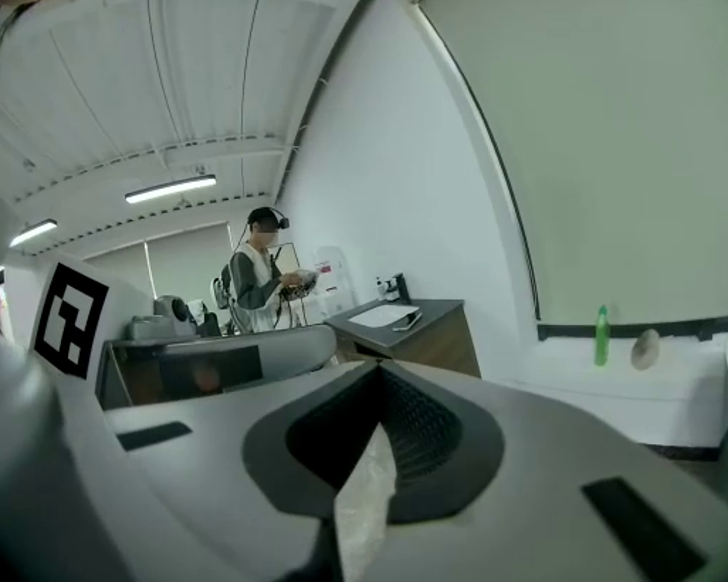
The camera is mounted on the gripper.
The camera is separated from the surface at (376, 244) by 1509mm.
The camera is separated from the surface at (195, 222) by 3385mm.
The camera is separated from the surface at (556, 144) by 530mm.
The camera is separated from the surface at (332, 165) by 1700mm.
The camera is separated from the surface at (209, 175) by 2147mm.
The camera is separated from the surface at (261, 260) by 1343mm.
